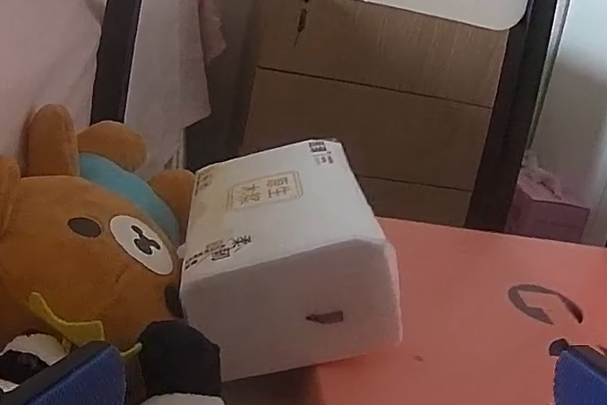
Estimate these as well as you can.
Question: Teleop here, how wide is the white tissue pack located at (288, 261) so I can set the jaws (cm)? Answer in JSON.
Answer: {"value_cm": 8.2}

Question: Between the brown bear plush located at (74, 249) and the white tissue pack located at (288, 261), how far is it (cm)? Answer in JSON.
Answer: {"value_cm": 8.4}

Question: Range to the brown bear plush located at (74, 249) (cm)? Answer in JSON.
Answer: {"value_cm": 24.3}

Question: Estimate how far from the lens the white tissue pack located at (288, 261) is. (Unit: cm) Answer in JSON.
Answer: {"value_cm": 26.1}

